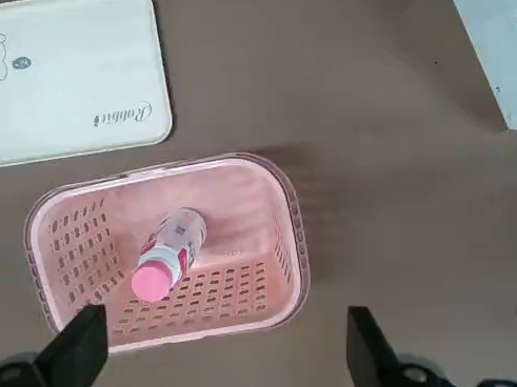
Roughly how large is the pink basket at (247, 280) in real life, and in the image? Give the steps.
Real size ~ 29.9 cm
Edge pixels: (32, 276), (303, 232)
Apparent size = sqrt((303 - 32)**2 + (276 - 232)**2) = 275 px
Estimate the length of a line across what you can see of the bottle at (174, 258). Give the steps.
Real size ~ 5.7 cm
Edge pixels: (147, 242), (189, 268)
Apparent size = sqrt((189 - 147)**2 + (268 - 242)**2) = 49 px
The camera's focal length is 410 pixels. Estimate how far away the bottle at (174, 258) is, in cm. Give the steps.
Depth = focal length * real size / apparent size = 410 * 5.7 / 49 = 47.7 cm
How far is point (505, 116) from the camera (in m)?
0.570
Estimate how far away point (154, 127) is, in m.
0.585
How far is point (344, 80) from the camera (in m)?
0.574
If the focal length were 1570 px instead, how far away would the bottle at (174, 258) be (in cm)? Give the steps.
Depth = focal length * real size / apparent size = 1570 * 5.7 / 49 = 182.6 cm
